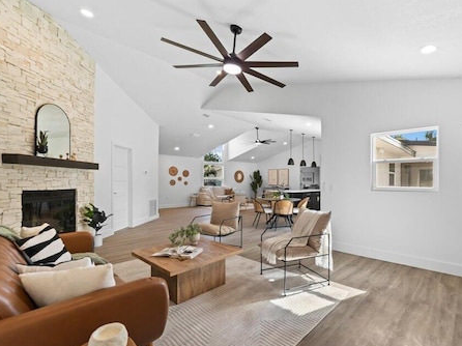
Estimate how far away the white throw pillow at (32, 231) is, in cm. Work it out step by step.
Endpoints: (20, 230), (49, 225)
Physical size: about 28.5 cm
Size in pixels = sqrt((49 - 20)^2 + (230 - 225)^2) = 29 px
Focal length: about 250 px
Distance = focal length * physical size / size in pixels = 250 * 28.5 / 29 = 245.7 cm
